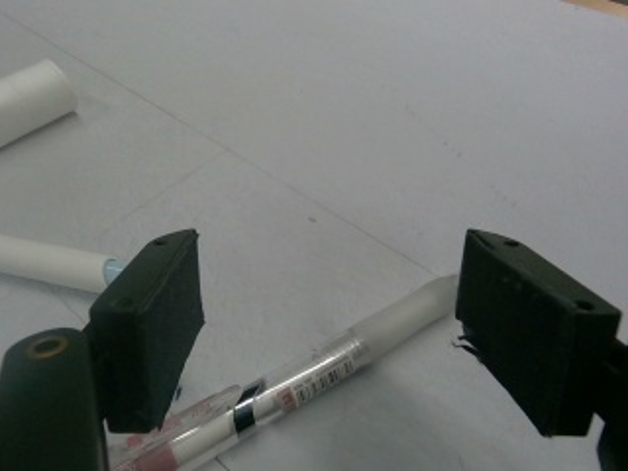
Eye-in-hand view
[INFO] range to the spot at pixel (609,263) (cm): 17.0
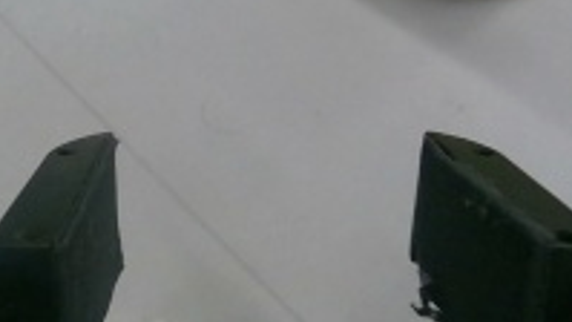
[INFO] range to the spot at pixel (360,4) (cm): 23.4
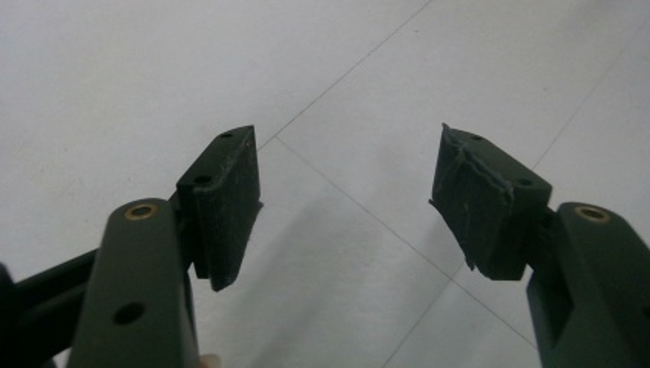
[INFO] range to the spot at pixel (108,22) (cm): 19.5
